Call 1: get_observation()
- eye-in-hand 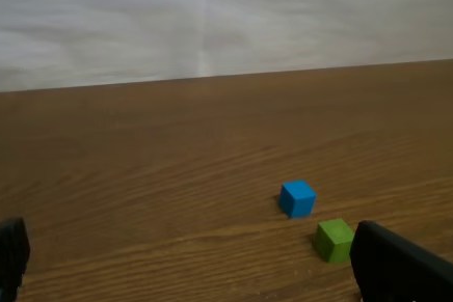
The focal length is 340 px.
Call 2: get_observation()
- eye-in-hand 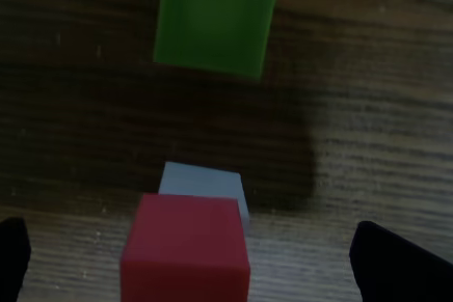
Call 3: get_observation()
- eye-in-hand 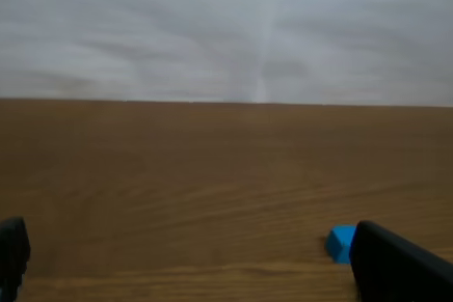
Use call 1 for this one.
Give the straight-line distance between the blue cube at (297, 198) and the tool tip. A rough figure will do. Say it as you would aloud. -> two hundred seventy-seven millimetres
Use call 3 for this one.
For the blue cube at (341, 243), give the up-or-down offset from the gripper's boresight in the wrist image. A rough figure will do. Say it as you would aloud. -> one hundred ninety-nine millimetres down
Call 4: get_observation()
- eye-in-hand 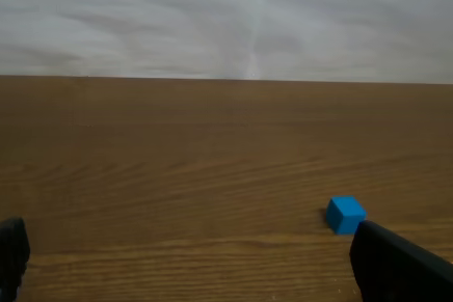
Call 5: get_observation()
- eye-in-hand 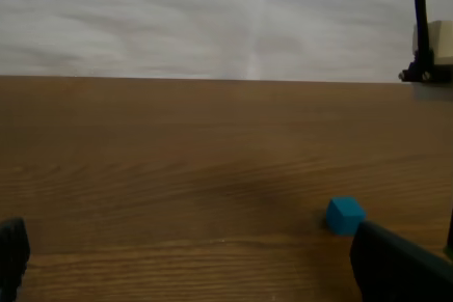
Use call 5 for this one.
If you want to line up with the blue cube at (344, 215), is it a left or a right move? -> right
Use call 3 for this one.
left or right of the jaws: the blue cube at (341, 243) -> right
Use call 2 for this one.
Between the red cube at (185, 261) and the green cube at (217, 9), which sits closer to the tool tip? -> the red cube
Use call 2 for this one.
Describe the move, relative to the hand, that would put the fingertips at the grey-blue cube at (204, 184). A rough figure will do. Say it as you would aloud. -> five millimetres right, six millimetres up and nineteen millimetres forward
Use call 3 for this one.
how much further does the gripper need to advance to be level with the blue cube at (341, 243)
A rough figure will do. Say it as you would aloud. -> one hundred ninety-two millimetres
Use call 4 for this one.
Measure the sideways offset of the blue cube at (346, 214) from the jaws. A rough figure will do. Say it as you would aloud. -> one hundred forty-six millimetres right
